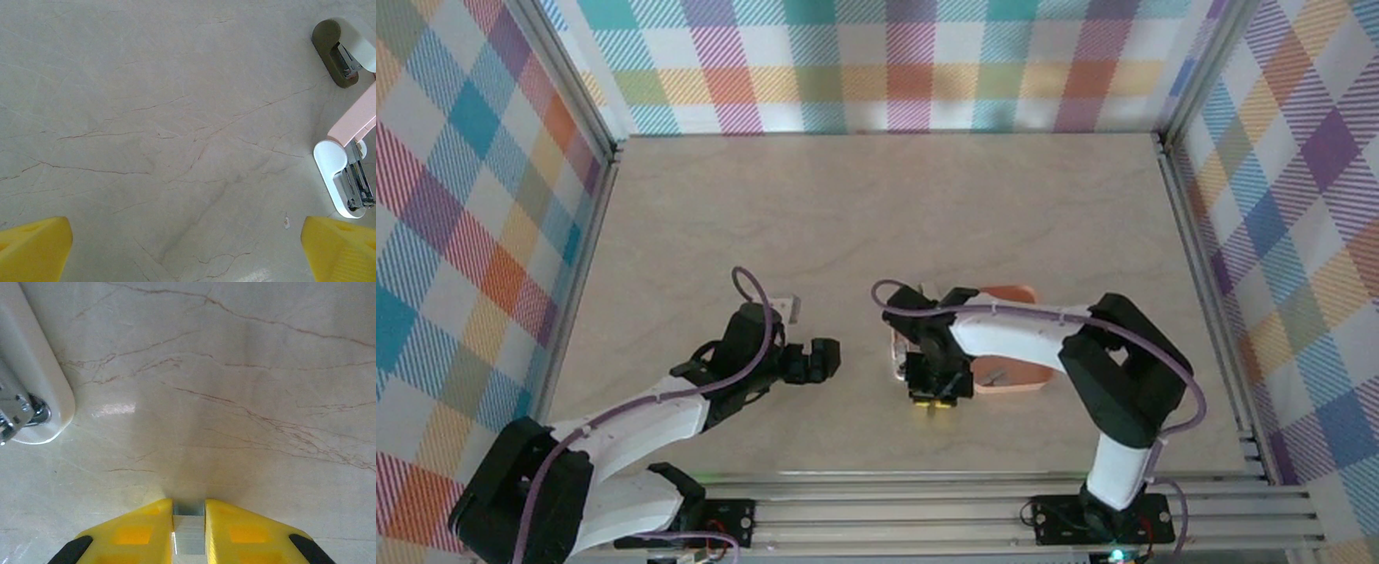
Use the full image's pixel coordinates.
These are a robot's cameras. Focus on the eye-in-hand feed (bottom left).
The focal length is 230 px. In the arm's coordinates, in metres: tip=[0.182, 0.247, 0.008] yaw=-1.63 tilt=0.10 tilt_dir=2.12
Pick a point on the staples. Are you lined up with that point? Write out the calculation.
Staples: at (188, 537)
Where the gripper would land: (189, 510)
Error right in the picture ≈ 0.000 m
Error up in the picture ≈ -0.013 m
Picture right, in the arm's axes = (cos(yaw), sin(yaw)) = (cos(-1.63), sin(-1.63)) = (-0.059, -0.998)
Picture up, in the arm's axes = (-sin(yaw), cos(yaw)) = (0.998, -0.059)
Move = error right × picture right + error up × picture up = 0.000 × (-0.059, -0.998) + (-0.013) × (0.998, -0.059) = (-0.013, 0.001) m
New position = tip + move = (0.182, 0.247) + (-0.013, 0.001) = (0.169, 0.248) m
Length of the move = √((-0.013)² + 0.001²) = 0.013 m
Lined up (within 0.02 m)? 0.013 < 0.02, so yes
